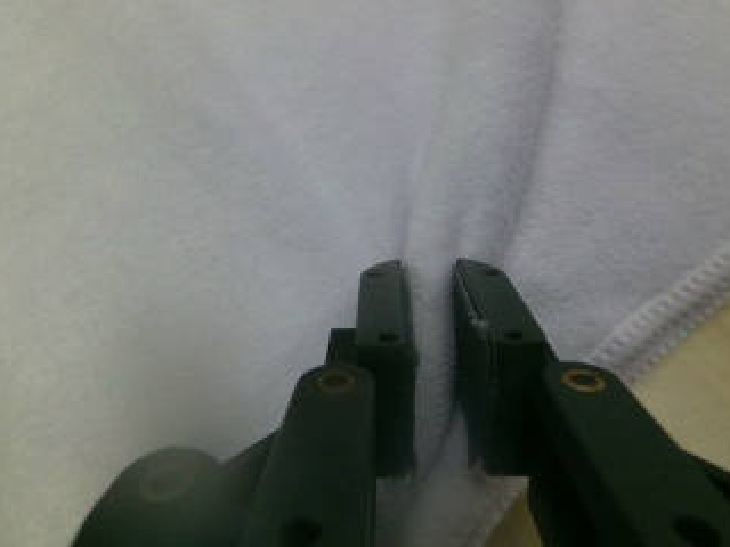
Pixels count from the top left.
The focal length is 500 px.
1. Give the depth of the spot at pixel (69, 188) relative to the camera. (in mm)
158 mm
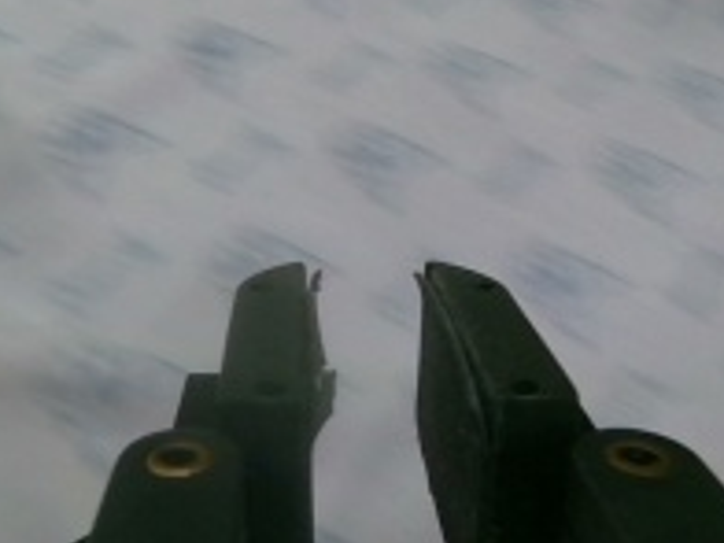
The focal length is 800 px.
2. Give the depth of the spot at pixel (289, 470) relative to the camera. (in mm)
75 mm
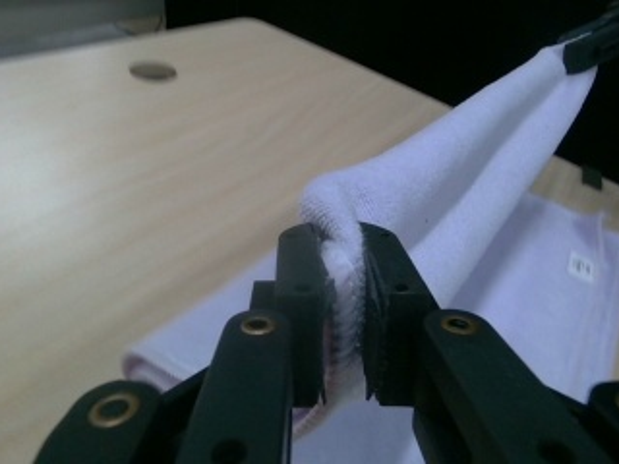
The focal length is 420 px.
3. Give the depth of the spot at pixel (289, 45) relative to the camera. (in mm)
580 mm
